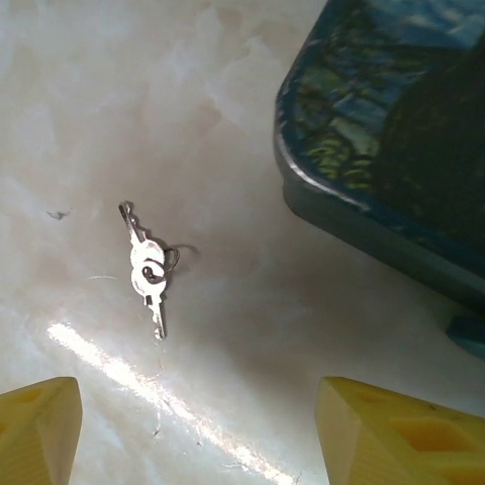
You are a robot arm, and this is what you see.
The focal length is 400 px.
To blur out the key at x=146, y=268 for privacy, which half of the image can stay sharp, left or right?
right

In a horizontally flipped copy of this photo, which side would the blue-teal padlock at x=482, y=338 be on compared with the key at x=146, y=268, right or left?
left

